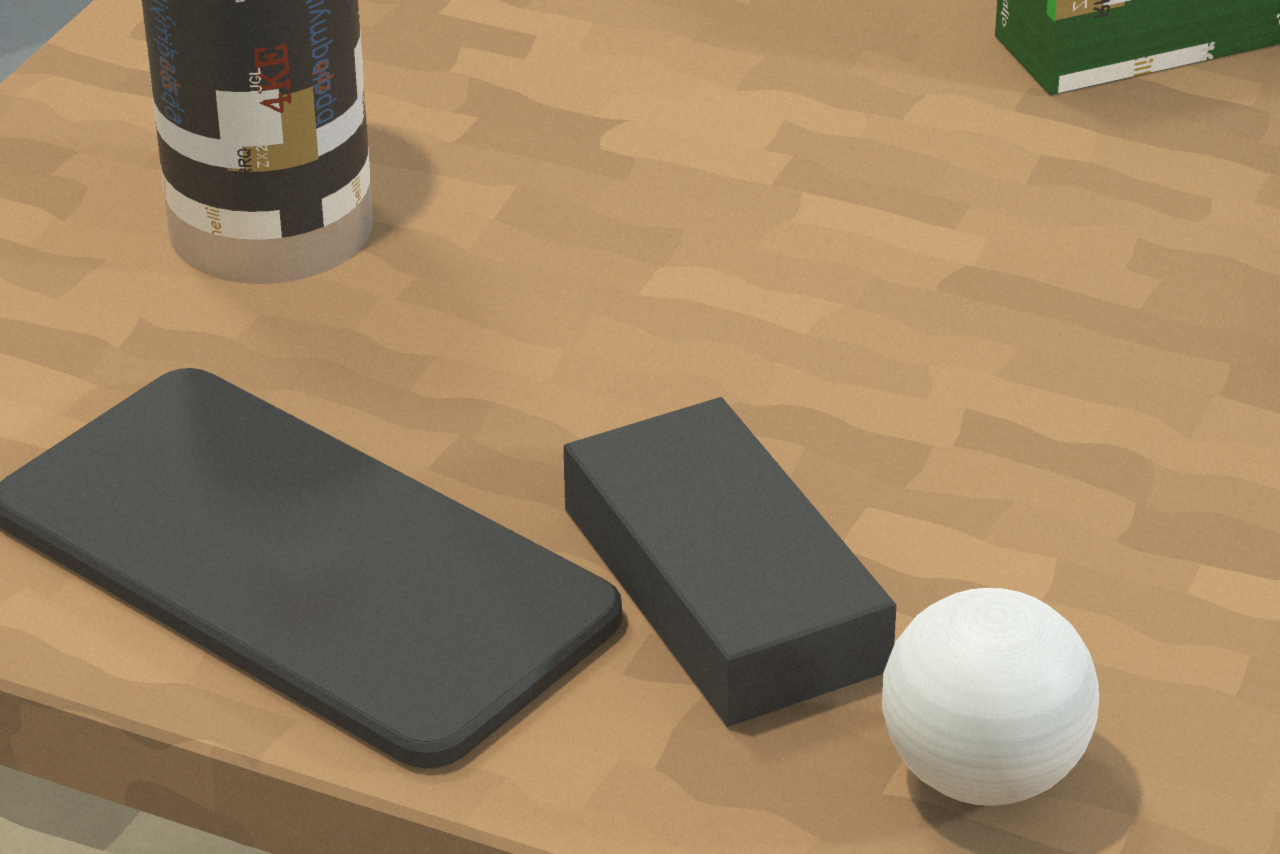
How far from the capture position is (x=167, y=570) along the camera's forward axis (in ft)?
2.674

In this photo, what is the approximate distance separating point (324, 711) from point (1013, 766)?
164 mm

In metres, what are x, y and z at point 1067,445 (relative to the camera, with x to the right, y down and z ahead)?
(0.111, 0.005, 0.865)

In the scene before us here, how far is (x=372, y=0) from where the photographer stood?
3.436 feet

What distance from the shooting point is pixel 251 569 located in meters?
0.815

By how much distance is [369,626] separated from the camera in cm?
79.8

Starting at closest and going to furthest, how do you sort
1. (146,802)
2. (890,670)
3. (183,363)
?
(890,670) < (146,802) < (183,363)

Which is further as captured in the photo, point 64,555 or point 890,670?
point 64,555

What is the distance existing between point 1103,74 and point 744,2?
0.389 ft

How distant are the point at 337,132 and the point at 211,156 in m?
0.035

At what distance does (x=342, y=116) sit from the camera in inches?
35.72

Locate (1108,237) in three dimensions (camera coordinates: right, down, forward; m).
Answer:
(0.133, -0.054, 0.940)

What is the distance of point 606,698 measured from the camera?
0.789 m

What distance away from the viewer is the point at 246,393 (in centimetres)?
87.2

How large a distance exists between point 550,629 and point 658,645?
0.027 m

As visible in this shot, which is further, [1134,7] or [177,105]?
[1134,7]

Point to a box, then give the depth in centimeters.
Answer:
(728, 560), 79.5 centimeters

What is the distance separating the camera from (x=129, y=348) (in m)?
0.902
